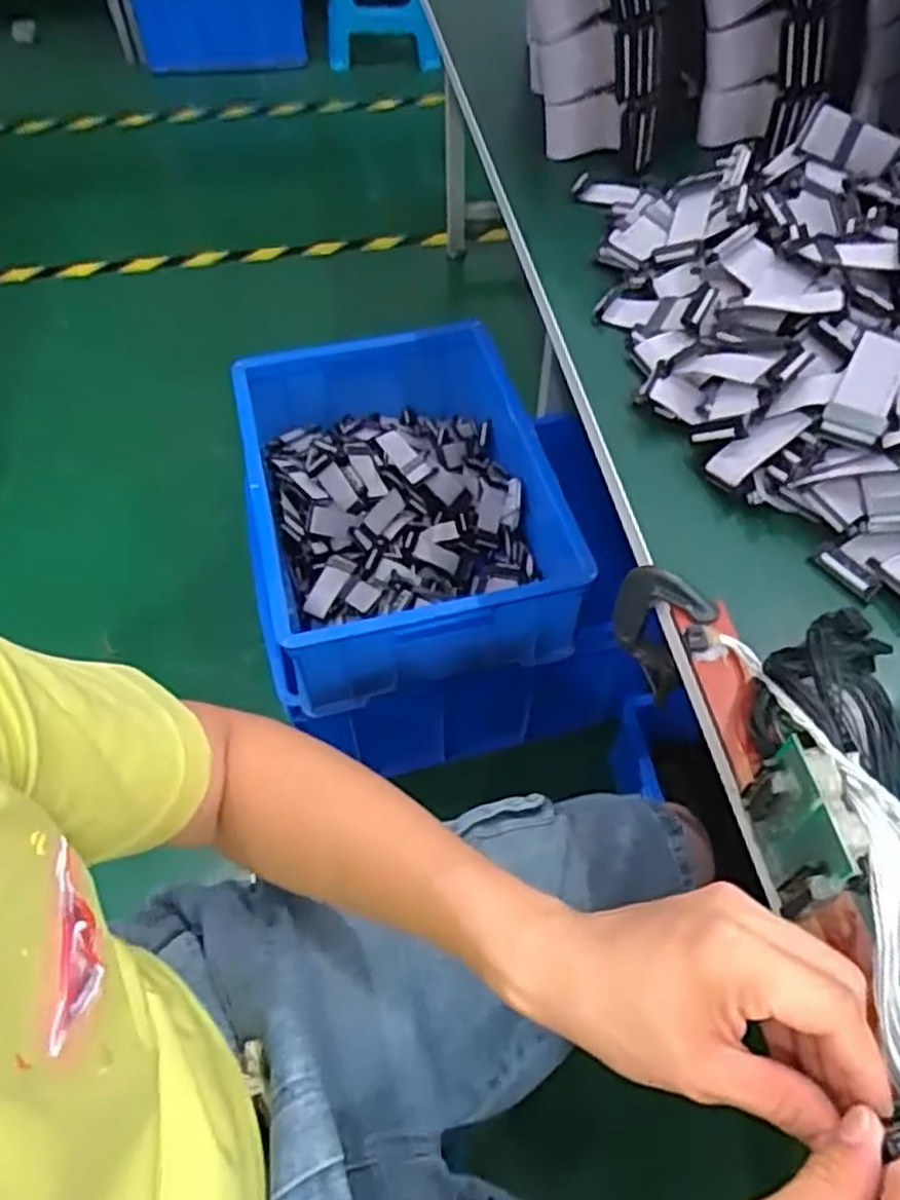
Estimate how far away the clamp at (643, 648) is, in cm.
52.1
